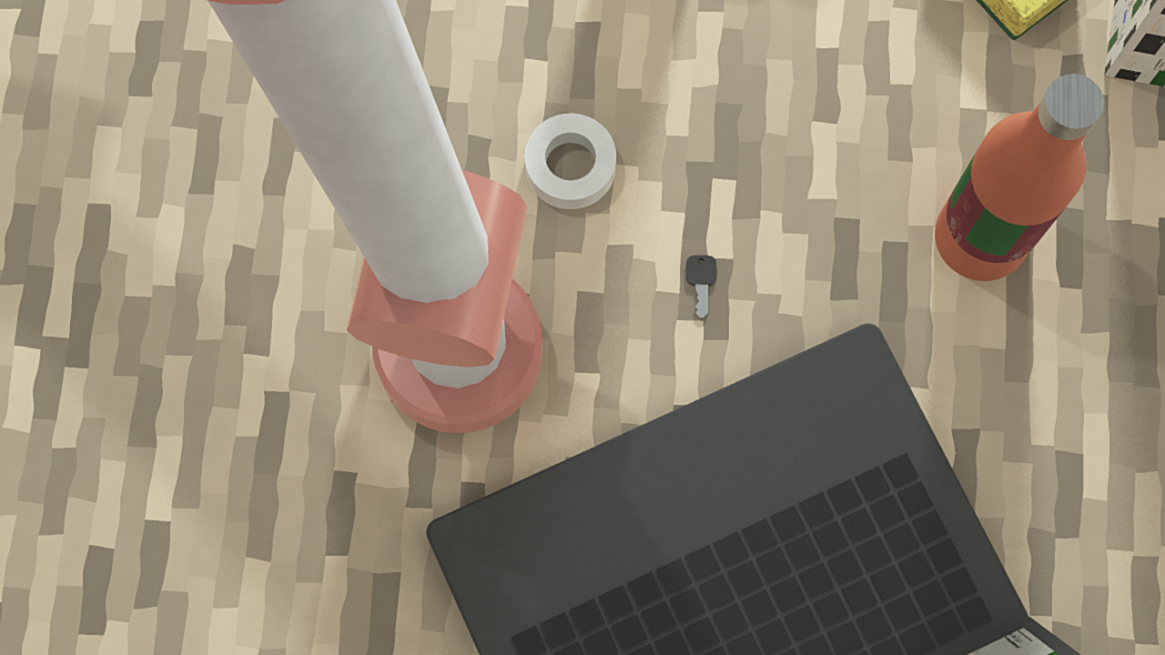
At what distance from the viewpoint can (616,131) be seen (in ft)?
3.968

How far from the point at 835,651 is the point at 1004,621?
102mm

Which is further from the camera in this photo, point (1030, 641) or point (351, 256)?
point (351, 256)

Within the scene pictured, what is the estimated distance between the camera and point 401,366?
1134mm

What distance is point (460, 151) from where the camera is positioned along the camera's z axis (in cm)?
120.6

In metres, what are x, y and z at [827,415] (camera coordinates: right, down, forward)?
(0.149, 0.054, 1.151)

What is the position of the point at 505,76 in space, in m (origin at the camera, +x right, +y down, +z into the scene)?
(-0.050, -0.162, 1.219)

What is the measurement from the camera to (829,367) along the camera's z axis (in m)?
1.158

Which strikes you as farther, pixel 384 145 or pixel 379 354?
pixel 379 354

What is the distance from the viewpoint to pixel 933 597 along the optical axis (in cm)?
112.2

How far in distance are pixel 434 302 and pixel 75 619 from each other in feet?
1.147

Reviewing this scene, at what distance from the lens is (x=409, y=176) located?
0.788 meters

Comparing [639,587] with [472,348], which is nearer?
[472,348]

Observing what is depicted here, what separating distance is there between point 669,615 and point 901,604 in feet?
0.453

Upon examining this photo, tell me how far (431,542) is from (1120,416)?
429 millimetres

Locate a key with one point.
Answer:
[701, 279]

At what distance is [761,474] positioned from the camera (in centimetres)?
114.1

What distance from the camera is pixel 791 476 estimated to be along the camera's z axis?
1.141m
